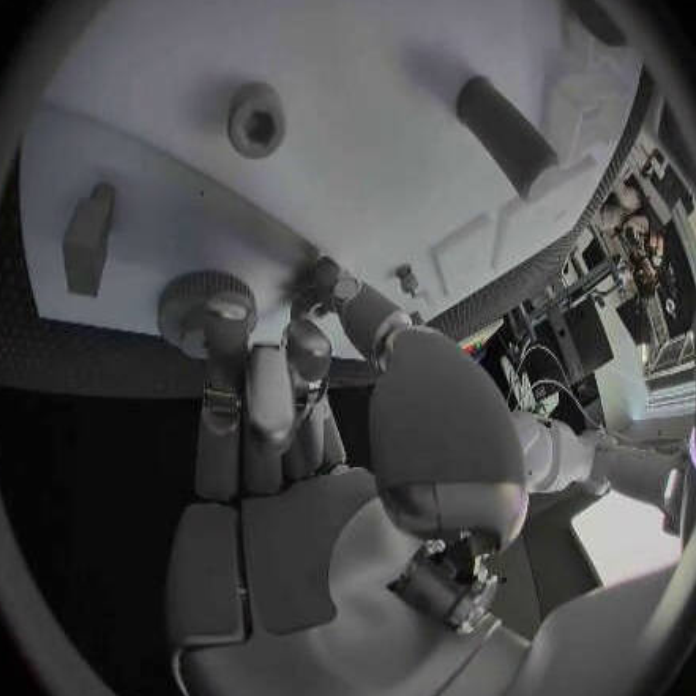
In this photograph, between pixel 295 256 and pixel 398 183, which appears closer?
pixel 398 183

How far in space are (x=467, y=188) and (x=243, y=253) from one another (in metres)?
0.125

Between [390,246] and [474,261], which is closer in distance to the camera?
[390,246]

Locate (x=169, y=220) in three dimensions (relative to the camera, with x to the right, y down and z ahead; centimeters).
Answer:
(-7.1, -4.1, 6.0)

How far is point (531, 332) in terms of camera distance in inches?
33.88

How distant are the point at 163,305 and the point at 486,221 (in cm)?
21.6

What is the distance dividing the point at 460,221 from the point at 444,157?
65mm

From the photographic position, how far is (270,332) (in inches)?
6.67

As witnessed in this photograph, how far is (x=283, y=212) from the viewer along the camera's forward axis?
73mm

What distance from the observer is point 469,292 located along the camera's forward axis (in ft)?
0.877

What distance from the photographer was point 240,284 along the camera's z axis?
0.107m

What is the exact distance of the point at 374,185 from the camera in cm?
7.9

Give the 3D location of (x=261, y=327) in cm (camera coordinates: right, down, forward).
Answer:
(-6.8, -1.3, 15.7)

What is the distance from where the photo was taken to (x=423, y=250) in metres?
0.145

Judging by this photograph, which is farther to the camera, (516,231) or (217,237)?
(516,231)

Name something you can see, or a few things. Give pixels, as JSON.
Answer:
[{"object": "small rectangular block", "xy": [89, 239]}]

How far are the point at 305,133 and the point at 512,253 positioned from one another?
254 millimetres

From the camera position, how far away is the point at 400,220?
107mm
